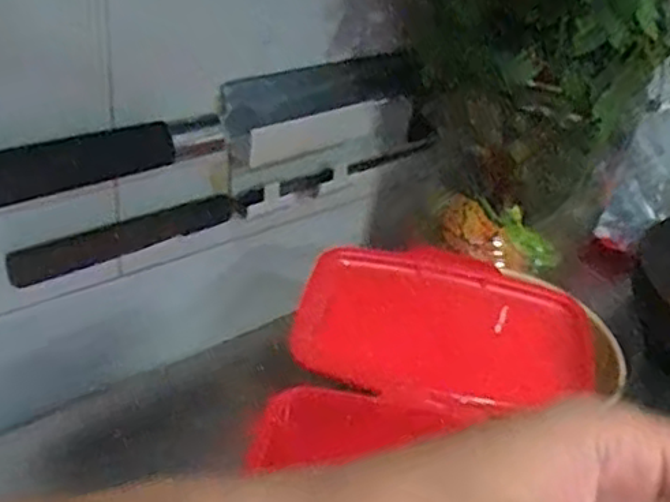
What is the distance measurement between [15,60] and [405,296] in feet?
0.795

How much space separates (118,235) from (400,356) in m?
0.182

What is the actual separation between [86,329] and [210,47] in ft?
0.607

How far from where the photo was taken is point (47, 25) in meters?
0.350

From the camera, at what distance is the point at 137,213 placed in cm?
46.3

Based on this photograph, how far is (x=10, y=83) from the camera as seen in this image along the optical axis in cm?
40.2

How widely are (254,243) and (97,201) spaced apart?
135 millimetres

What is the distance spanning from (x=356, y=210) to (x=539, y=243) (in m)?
0.136

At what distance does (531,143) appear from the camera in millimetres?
515

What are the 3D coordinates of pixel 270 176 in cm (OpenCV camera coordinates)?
(-4.1, -4.6, 51.0)

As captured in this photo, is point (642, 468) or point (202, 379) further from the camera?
point (202, 379)

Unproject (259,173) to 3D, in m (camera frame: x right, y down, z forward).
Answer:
(-0.048, -0.048, 0.505)

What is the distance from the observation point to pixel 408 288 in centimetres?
46.8

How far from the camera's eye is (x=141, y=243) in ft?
1.558

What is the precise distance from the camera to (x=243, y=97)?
1.530 feet

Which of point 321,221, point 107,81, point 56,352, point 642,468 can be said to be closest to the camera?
point 642,468

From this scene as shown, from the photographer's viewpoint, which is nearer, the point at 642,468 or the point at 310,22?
the point at 642,468

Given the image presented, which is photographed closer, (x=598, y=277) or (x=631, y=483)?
(x=631, y=483)

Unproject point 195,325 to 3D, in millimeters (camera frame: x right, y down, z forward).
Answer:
(-94, 51, 527)

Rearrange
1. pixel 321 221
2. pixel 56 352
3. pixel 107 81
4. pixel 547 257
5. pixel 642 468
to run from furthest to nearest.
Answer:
pixel 321 221
pixel 547 257
pixel 56 352
pixel 107 81
pixel 642 468

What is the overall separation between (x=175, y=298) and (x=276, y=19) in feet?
0.599

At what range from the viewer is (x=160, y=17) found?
0.391 metres

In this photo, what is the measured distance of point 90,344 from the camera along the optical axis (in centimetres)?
48.7
